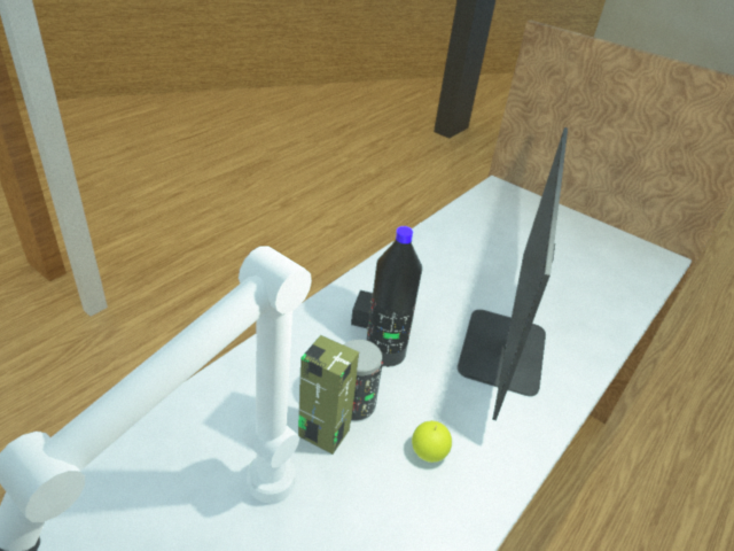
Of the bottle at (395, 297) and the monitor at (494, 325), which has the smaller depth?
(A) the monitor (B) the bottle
(B)
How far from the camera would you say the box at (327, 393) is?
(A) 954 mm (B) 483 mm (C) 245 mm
(A)
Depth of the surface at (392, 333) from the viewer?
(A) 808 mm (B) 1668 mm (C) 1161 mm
(C)
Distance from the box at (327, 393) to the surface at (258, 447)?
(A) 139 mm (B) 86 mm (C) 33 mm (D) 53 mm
(A)
